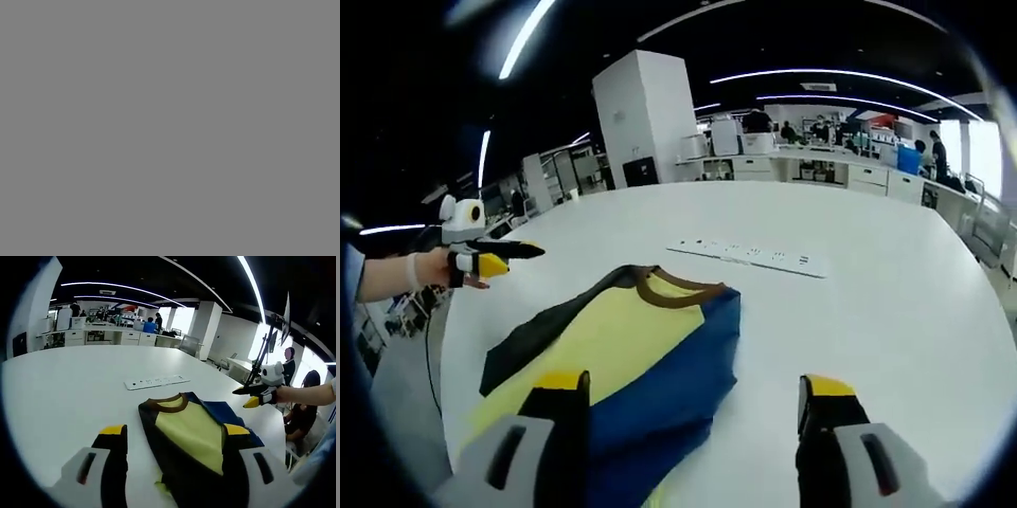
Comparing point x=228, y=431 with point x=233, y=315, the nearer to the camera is point x=228, y=431.
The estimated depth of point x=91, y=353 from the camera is 19.7 in.
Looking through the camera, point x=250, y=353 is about 149.4 in away.
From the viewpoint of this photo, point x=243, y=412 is 15.0 in away.
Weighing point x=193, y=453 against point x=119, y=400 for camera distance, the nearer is point x=193, y=453.
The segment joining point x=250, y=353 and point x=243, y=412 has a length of 185.1 in.
